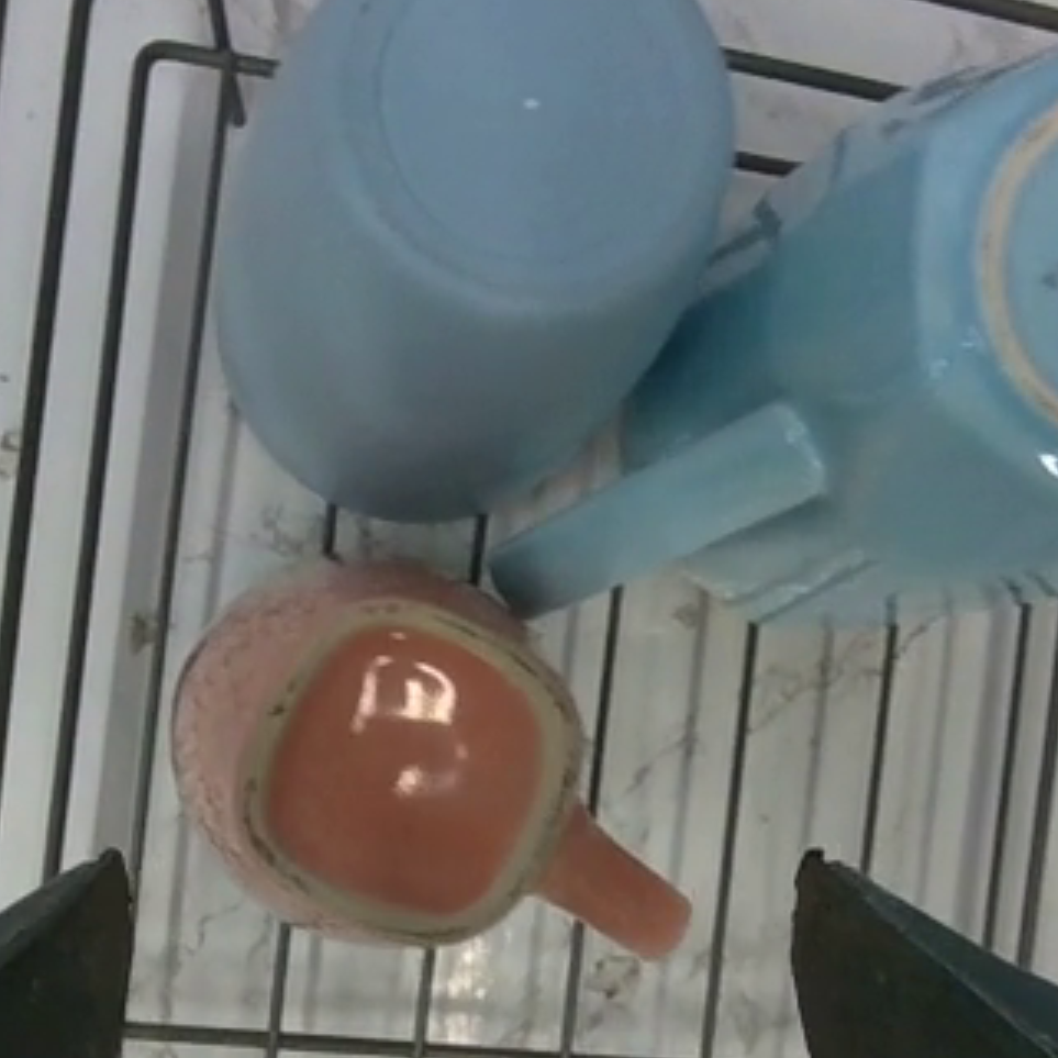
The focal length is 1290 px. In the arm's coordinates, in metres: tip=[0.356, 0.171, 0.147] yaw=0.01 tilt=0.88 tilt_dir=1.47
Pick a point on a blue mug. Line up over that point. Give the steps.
Blue mug: at (1003, 334)
Where the gripper would land: (437, 874)
Gap right in the image ≈ 0.067 m
Gap up in the image ≈ 0.066 m
Image right, in the arm's axes = (cos(yaw), sin(yaw)) = (cos(0.01), sin(0.01)) = (1.000, 0.010)
Image up, in the arm's axes = (-sin(yaw), cos(yaw)) = (-0.010, 1.000)
Move = gap right × image right + gap up × image up = 0.067 × (1.000, 0.010) + 0.066 × (-0.010, 1.000) = (0.066, 0.067) m
Target = tip + move = (0.356, 0.171) + (0.066, 0.067) = (0.422, 0.238) m
Length of the move = √(0.066² + 0.067²) = 0.094 m
Lined up before the move (within 0.02 m)? 0.094 ≥ 0.02, so no
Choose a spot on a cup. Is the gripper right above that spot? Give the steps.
Cup: at (374, 730)
Where the gripper would land: (437, 874)
Gap right in the image ≈ -0.008 m
Gap up in the image ≈ 0.019 m
Image right, in the arm's axes = (cos(yaw), sin(yaw)) = (cos(0.01), sin(0.01)) = (1.000, 0.010)
Image up, in the arm's axes = (-sin(yaw), cos(yaw)) = (-0.010, 1.000)
Move = gap right × image right + gap up × image up = -0.008 × (1.000, 0.010) + 0.019 × (-0.010, 1.000) = (-0.008, 0.019) m
Target = tip + move = (0.356, 0.171) + (-0.008, 0.019) = (0.348, 0.190) m
Length of the move = √((-0.008)² + 0.019²) = 0.021 m
Lined up (within 0.02 m)? 0.021 ≥ 0.02, so no
